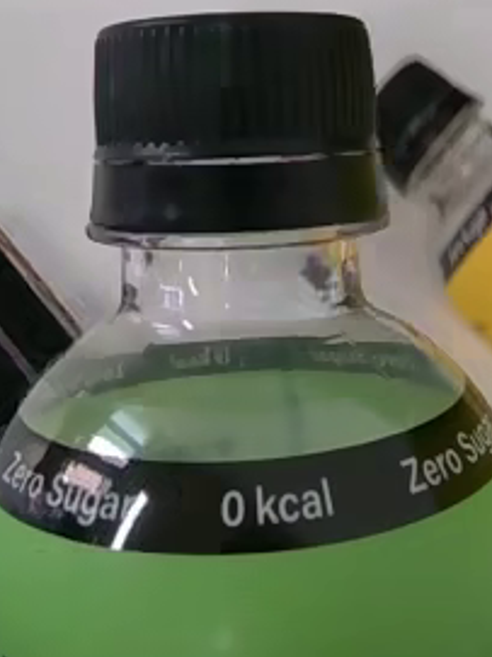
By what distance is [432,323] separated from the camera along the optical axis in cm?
26.7

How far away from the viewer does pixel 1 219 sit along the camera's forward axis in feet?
0.882

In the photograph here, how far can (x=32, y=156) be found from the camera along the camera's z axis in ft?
0.896

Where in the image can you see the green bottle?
(248, 600)

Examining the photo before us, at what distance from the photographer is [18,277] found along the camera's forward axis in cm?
22.5

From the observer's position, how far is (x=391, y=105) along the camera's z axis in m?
0.235

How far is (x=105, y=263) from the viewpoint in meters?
0.267
